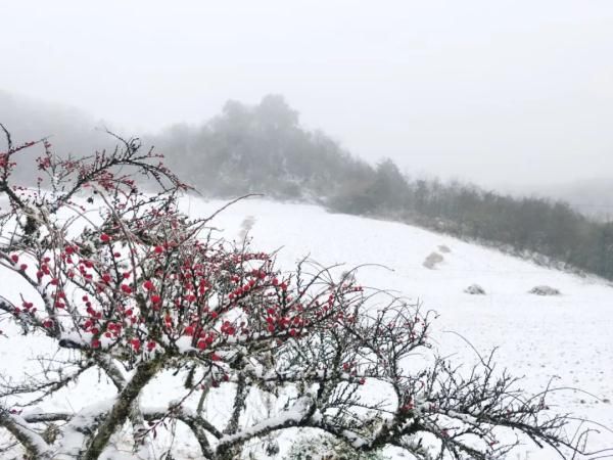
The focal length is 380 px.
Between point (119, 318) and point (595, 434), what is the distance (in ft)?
42.8

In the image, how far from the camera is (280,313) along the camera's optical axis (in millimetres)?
2789

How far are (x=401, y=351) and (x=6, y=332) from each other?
16.3 meters

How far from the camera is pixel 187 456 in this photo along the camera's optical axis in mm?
8000

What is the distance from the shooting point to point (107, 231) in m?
4.39

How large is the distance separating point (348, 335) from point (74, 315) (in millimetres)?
3101

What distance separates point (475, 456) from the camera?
12.0ft

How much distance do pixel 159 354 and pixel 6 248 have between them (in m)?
1.66

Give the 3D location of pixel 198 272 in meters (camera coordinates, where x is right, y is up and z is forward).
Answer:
(-0.74, -0.29, 2.58)

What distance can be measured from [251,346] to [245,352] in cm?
7

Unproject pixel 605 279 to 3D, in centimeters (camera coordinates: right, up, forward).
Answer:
(3389, -562, 4259)

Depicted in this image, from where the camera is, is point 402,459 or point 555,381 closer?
point 402,459

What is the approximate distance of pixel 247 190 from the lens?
5975 centimetres

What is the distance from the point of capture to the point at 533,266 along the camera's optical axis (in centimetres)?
3800

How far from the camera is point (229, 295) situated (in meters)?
2.49

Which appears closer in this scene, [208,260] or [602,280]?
[208,260]

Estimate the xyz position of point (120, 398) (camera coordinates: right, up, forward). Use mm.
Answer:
(-1532, -1381, 3086)

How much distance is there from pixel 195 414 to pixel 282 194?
5415cm

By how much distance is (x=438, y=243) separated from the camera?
1544 inches

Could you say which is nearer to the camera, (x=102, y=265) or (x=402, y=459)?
(x=102, y=265)

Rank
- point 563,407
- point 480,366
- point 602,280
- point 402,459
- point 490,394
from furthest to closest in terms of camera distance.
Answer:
point 602,280 > point 480,366 > point 563,407 > point 402,459 > point 490,394

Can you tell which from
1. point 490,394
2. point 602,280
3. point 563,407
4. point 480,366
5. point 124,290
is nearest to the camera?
point 124,290

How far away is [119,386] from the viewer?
4.28 meters
